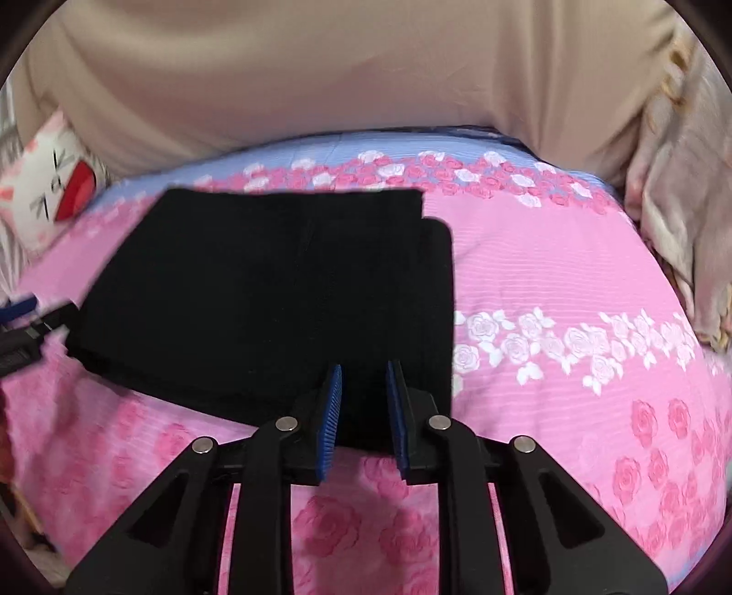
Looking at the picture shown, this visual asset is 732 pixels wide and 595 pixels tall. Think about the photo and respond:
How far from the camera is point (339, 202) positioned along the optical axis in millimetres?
215

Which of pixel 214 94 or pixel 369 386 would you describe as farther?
pixel 214 94

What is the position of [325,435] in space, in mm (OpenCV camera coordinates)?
(-12, 40, 76)

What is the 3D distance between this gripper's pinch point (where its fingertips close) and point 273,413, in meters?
0.06

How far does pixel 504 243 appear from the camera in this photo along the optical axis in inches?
9.56

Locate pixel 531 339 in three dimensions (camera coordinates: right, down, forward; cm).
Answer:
(11.7, 2.8, 17.3)

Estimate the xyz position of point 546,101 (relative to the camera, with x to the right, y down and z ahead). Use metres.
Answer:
(0.270, -0.296, 0.276)

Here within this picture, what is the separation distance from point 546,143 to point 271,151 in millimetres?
471

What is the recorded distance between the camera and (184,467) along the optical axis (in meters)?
0.05

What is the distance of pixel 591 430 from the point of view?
0.408 ft

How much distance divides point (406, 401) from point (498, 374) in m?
0.10

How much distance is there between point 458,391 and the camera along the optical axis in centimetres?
15.5

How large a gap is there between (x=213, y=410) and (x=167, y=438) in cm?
5.1

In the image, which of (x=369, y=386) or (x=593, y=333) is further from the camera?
(x=593, y=333)

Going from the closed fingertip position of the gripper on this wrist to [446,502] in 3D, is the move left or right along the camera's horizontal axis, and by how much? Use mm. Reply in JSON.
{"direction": "right", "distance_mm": 17}

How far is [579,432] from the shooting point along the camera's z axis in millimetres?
126

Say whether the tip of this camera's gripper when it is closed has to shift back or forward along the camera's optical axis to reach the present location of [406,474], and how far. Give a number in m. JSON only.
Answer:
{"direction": "back", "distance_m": 0.064}

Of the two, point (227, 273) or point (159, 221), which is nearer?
point (227, 273)

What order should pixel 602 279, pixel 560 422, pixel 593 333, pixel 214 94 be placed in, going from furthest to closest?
1. pixel 214 94
2. pixel 602 279
3. pixel 593 333
4. pixel 560 422

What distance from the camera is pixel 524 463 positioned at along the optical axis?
5.6cm

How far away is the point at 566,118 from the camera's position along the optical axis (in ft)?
0.92

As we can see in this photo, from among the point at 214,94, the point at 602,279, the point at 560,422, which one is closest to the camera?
the point at 560,422

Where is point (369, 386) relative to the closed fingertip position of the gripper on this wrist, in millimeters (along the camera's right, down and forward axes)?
(1, 8, 11)

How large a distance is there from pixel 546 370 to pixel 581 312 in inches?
2.92

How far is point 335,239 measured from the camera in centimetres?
19.4

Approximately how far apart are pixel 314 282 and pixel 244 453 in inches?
4.77

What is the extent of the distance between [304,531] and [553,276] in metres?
0.27
